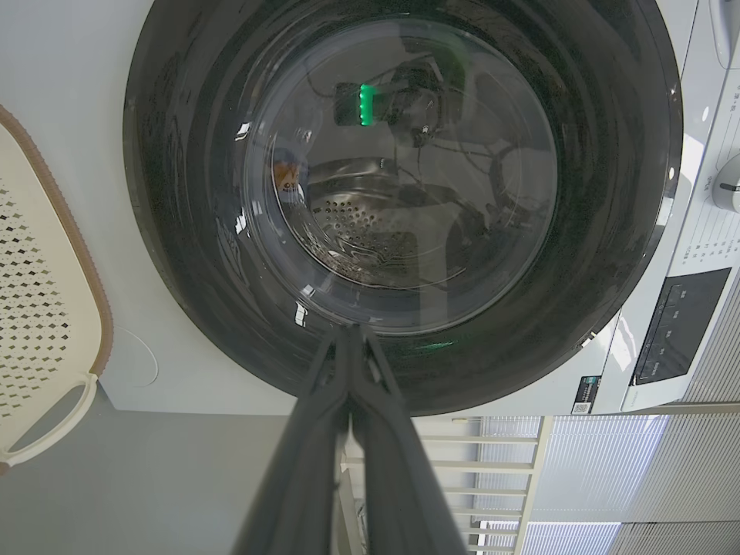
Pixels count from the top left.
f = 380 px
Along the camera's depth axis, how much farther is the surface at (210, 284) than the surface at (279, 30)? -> 8.7cm
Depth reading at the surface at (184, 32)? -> 25.5cm
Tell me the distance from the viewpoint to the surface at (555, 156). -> 31.1cm
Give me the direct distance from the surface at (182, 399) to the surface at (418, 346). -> 33.9cm
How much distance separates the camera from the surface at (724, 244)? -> 33.6cm
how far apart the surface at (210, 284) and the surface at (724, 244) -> 47.4cm
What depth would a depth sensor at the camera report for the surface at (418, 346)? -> 38.8cm
